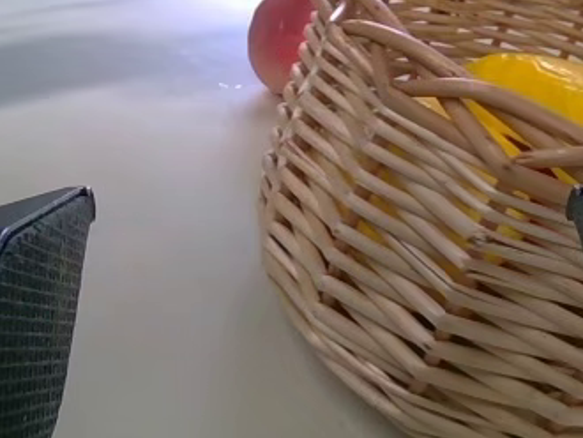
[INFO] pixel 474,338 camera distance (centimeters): 17.3
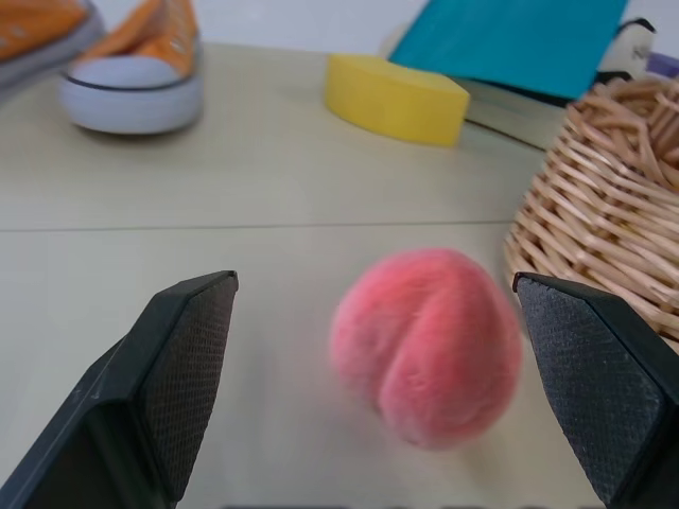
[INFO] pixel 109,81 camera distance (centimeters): 27.0
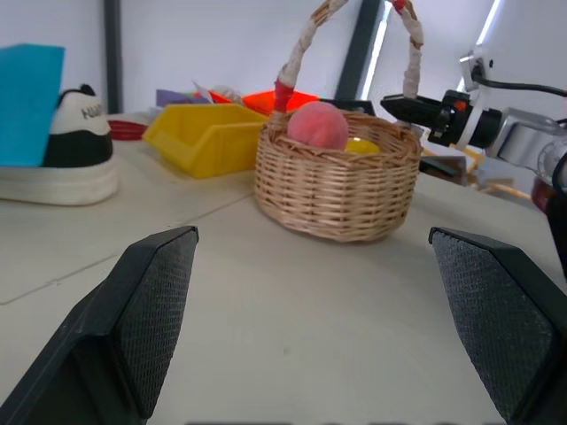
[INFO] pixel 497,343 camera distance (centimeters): 7.2
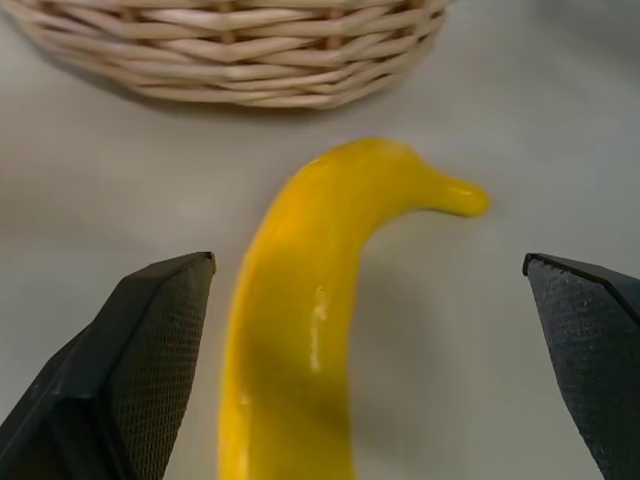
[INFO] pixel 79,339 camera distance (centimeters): 6.6
